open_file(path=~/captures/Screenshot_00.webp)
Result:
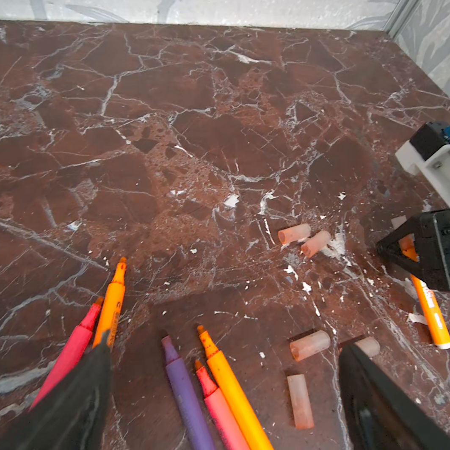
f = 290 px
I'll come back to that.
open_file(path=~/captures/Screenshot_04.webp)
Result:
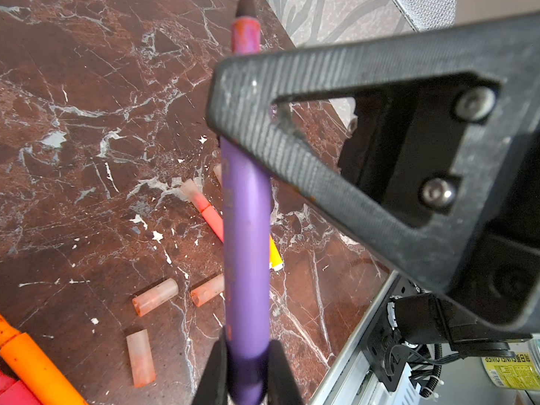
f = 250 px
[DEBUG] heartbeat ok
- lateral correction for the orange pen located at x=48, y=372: Left by 5.1 inches.
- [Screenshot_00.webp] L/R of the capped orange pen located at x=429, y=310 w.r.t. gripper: Right.
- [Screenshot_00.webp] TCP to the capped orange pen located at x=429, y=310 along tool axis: 6.2 inches.
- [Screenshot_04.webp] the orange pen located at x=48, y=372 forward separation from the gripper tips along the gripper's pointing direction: 1.6 inches.
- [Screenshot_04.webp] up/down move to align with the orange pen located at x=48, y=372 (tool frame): Down by 2.8 inches.
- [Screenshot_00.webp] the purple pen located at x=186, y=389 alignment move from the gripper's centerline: Left by 1.2 inches; down by 5.5 inches.
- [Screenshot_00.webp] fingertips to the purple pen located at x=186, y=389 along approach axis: 3.1 inches.
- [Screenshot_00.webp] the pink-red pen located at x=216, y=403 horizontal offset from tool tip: Left by 0.2 inches.
